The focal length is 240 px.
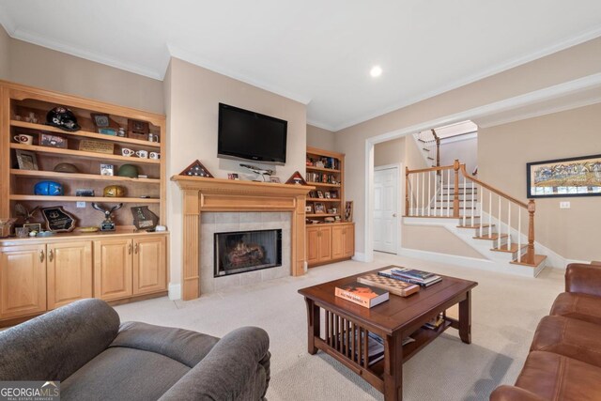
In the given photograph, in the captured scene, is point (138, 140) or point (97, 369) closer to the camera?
point (97, 369)

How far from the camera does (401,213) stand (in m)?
5.50

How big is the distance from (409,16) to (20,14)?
3.75 metres

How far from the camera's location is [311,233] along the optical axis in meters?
4.23

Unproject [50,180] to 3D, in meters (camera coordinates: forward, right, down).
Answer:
(2.65, -2.77, -0.22)

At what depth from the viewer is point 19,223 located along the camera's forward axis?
2475 millimetres

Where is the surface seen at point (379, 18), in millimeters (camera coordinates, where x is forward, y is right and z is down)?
(2309, 765, -1756)

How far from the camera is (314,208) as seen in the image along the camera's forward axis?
4.80 metres

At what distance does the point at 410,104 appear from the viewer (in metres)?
3.93

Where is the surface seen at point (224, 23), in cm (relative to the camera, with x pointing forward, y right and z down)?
(242, -76, -178)

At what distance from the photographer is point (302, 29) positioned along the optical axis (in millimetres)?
2477

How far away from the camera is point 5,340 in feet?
2.77

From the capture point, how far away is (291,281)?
347 centimetres

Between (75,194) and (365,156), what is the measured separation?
173 inches

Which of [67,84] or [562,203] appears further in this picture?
[562,203]

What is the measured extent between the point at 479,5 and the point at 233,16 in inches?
89.0

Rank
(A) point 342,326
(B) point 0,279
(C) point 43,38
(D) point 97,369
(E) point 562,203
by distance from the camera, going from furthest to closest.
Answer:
(E) point 562,203 > (C) point 43,38 > (B) point 0,279 > (A) point 342,326 > (D) point 97,369

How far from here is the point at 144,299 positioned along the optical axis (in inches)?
110

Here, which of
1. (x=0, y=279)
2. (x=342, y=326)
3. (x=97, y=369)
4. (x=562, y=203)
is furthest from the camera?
(x=562, y=203)

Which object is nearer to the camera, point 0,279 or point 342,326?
point 342,326

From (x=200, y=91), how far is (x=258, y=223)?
6.12ft

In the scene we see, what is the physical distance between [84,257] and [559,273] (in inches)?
256

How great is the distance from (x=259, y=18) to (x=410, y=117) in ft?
9.05
